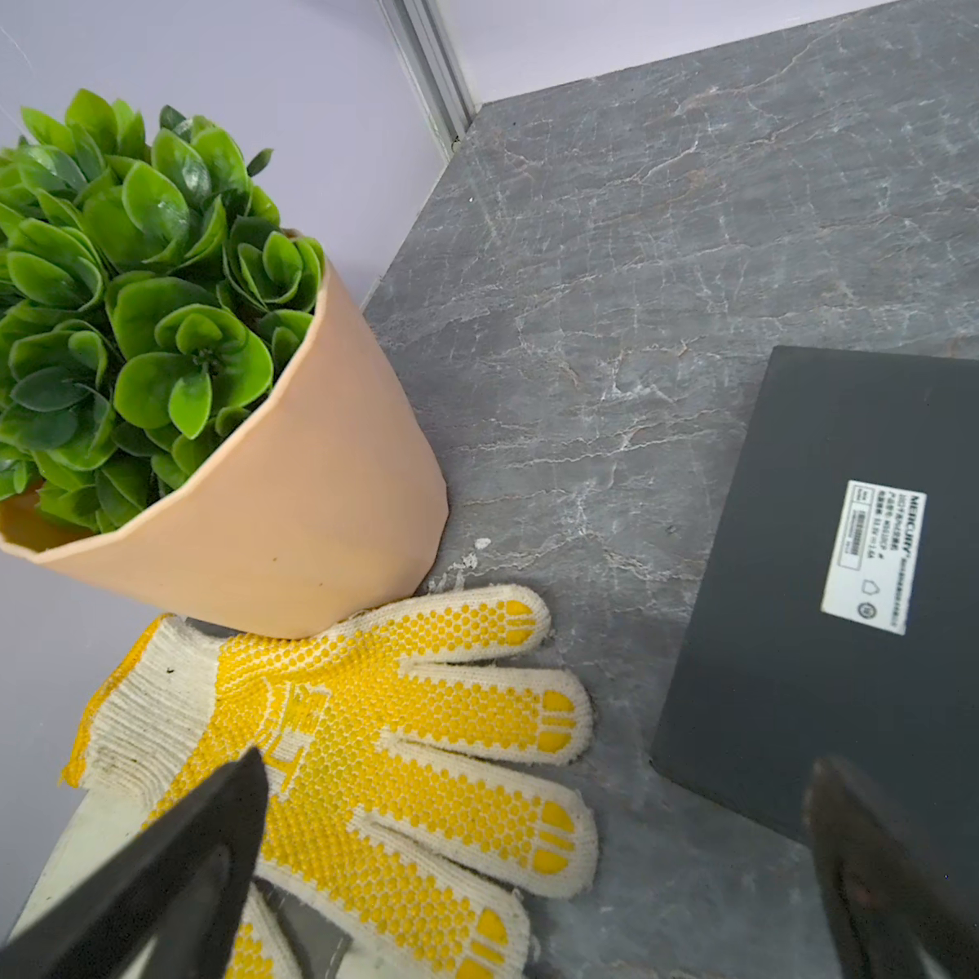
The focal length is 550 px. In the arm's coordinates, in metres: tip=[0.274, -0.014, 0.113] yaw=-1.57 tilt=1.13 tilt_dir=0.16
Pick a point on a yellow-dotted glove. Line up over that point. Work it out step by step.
Yellow-dotted glove: pixel (362, 711)
Where the gripper would land: (623, 853)
Offset right in the image ≈ -0.102 m
Offset up in the image ≈ 0.050 m
Image right, in the arm's axes = (cos(yaw), sin(yaw)) = (cos(-1.57), sin(-1.57)) = (0.001, -1.000)
Image up, in the arm's axes = (-sin(yaw), cos(yaw)) = (1.000, 0.001)
Move = offset right × image right + offset up × image up = -0.102 × (0.001, -1.000) + 0.050 × (1.000, 0.001) = (0.050, 0.102) m
Goal = tip + move = (0.274, -0.014) + (0.050, 0.102) = (0.324, 0.088) m
Distance to move = √(0.050² + 0.102²) = 0.114 m
Lined up already (within 0.02 m)? 0.114 ≥ 0.02, so no
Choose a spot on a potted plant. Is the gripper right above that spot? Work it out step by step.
Potted plant: pixel (183, 430)
Where the gripper would land: (623, 853)
Offset right in the image ≈ -0.098 m
Offset up in the image ≈ 0.094 m
Image right, in the arm's axes = (cos(yaw), sin(yaw)) = (cos(-1.57), sin(-1.57)) = (0.001, -1.000)
Image up, in the arm's axes = (-sin(yaw), cos(yaw)) = (1.000, 0.001)
Move = offset right × image right + offset up × image up = -0.098 × (0.001, -1.000) + 0.094 × (1.000, 0.001) = (0.094, 0.098) m
Goal = tip + move = (0.274, -0.014) + (0.094, 0.098) = (0.368, 0.084) m
Distance to move = √(0.094² + 0.098²) = 0.136 m
Lined up (within 0.02 m)? 0.136 ≥ 0.02, so no
